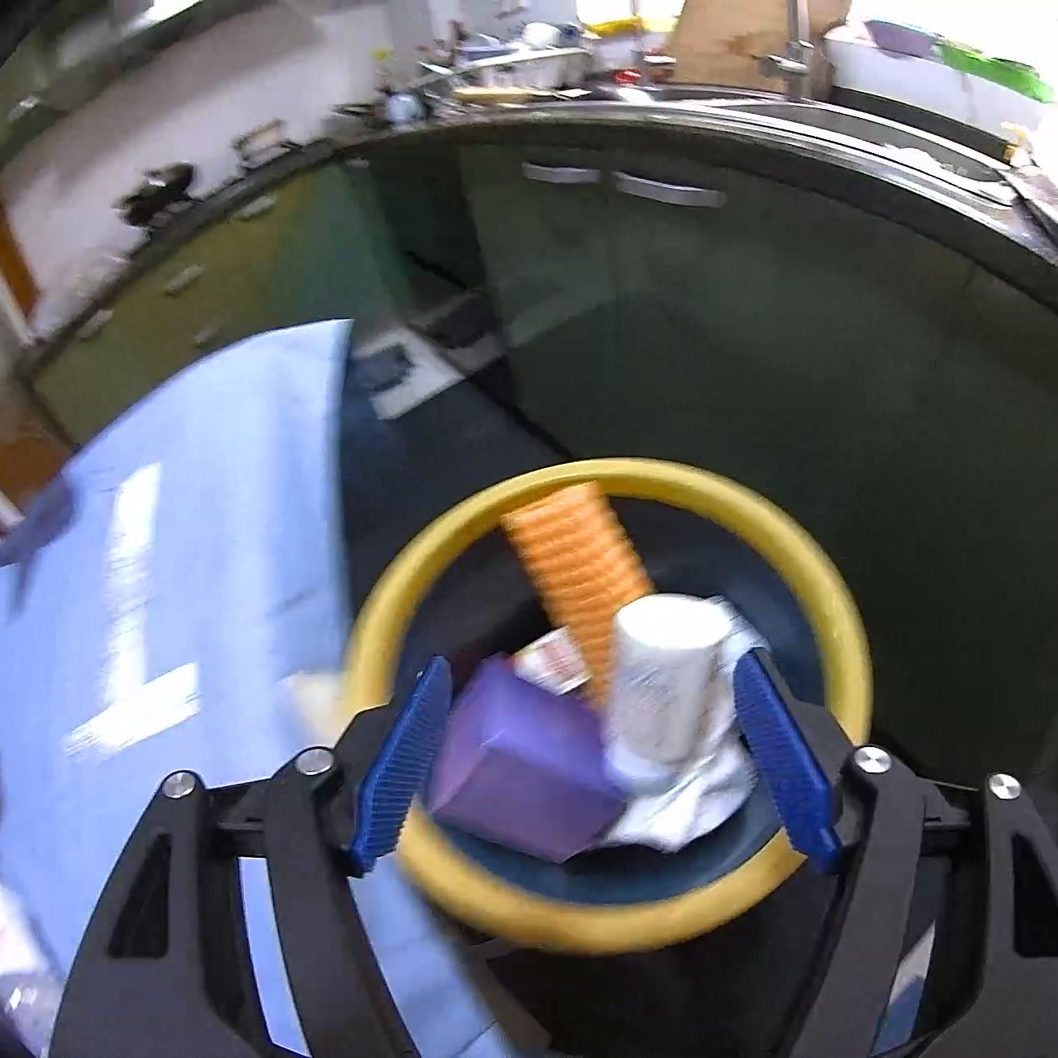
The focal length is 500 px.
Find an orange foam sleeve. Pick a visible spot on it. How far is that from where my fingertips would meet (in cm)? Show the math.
Where the fingertips would meet: pixel (590, 677), depth ≈ 12.9 cm
Orange foam sleeve: pixel (574, 548), depth ≈ 23.6 cm
Ahead = object depth - fingertip depth = 23.6 - 12.9 = 10.7 cm
Right of the fingertips ≈ -0.7 cm
Down from the fingertips ≈ -3.2 cm
Distance = sqrt(ahead^2 + right^2 + down^2) = sqrt(10.7^2 + (-0.7)^2 + (-3.2)^2) = 11.2 cm
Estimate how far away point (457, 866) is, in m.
0.161
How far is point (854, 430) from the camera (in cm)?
42.8
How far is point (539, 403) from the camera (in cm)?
108.2
